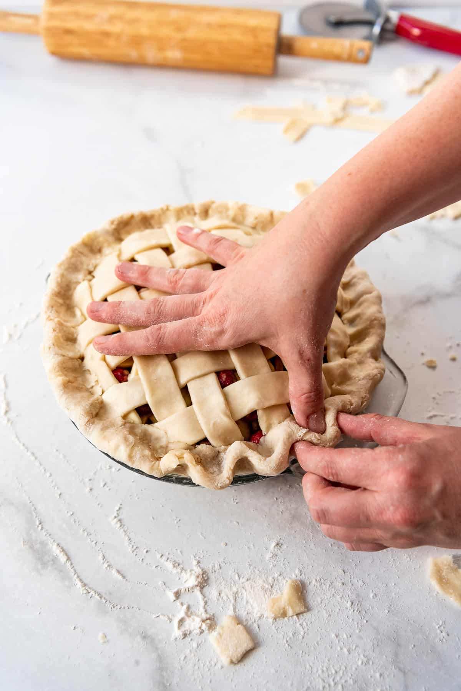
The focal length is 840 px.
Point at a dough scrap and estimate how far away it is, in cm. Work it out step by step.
Position in the image: (319, 115)
Edge pixels: (233, 117), (392, 119)
Size in the image = √((392 − 233)² + (119 − 117)²) = 159 px
Physical size ≈ 16.0 cm
Distance from the camera = focal length × physical size / size in the image = 840 × 16.0 / 159 = 84.5 cm
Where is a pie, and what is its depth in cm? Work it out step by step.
Position in the image: (204, 383)
Edge pixels: (44, 320), (365, 403)
Size in the image = √((365 − 44)² + (403 − 320)²) = 332 px
Physical size ≈ 22.2 cm
Distance from the camera = focal length × physical size / size in the image = 840 × 22.2 / 332 = 56.2 cm
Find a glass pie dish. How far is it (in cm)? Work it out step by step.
Position in the image: (377, 402)
Edge pixels: (140, 474), (405, 391)
Size in the image = √((405 − 140)² + (474 − 391)²) = 278 px
Physical size ≈ 21.0 cm
Distance from the camera = focal length × physical size / size in the image = 840 × 21.0 / 278 = 63.5 cm
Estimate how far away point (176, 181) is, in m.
0.80
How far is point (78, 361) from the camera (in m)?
0.59
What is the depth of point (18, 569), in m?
0.57
